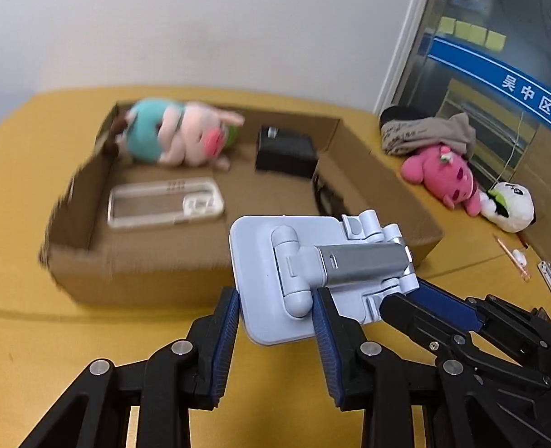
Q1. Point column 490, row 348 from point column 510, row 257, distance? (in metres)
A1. roughly 0.327 m

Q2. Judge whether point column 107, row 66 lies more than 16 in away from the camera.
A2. yes

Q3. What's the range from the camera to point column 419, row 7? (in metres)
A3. roughly 0.738 m

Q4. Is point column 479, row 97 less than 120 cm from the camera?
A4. yes

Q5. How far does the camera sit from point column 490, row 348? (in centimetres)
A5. roughly 28.3 cm

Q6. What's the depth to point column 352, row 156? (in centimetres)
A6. roughly 50.4 cm

